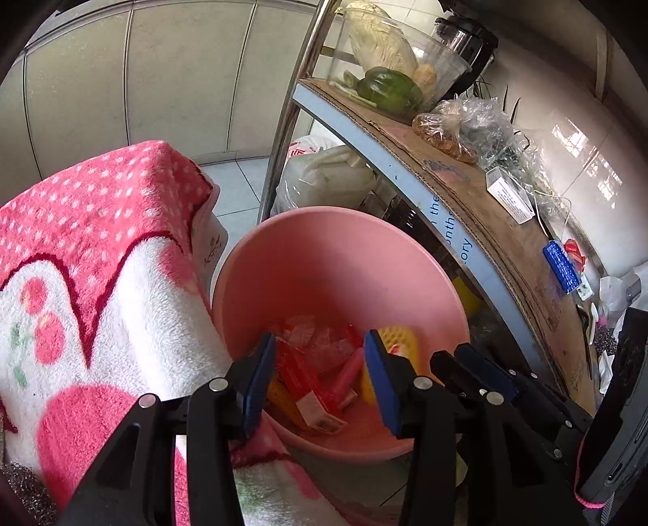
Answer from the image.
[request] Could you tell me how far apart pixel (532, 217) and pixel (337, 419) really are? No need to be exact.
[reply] Straight line: 43 centimeters.
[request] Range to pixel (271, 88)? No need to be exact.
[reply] Roughly 73 centimeters from the viewpoint.
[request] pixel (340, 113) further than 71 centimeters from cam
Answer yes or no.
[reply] no
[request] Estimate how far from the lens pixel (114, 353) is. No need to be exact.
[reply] Looks like 9 centimeters.
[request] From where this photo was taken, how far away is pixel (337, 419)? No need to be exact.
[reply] 22 centimeters from the camera.
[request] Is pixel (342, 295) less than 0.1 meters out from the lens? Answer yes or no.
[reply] no
